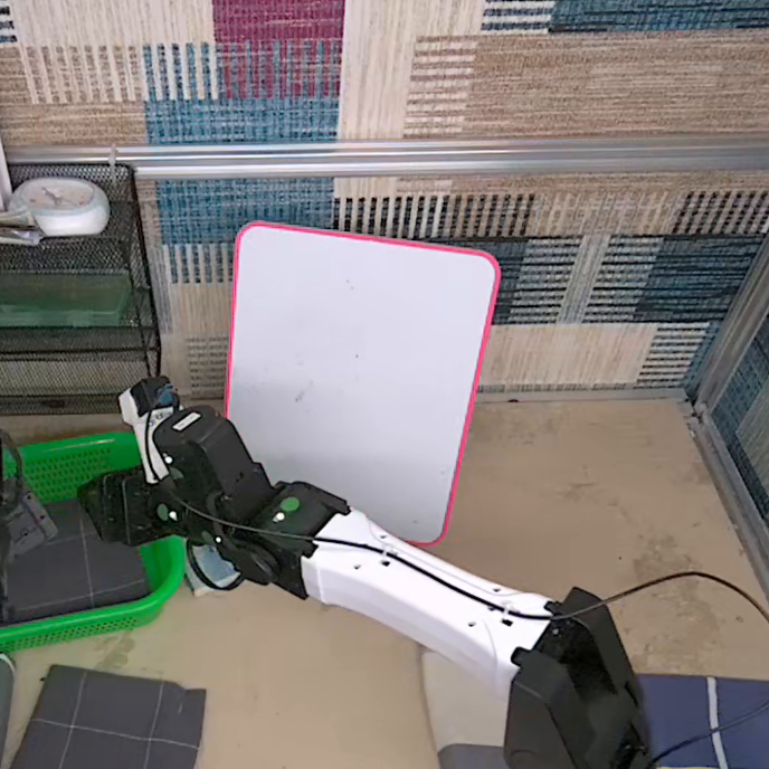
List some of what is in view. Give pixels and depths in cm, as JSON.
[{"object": "black wire shelf rack", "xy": [62, 322], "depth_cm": 95.3}]
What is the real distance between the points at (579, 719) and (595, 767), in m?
0.04
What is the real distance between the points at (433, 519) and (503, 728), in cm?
44.9
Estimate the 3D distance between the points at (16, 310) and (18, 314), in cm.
0.6
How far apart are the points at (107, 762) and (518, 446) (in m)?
0.69
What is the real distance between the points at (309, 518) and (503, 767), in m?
0.23
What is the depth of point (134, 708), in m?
0.92
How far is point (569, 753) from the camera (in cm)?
53.8
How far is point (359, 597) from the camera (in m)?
0.61
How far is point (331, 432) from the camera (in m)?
1.03
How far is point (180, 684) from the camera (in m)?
0.95
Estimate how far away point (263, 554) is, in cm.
64.9
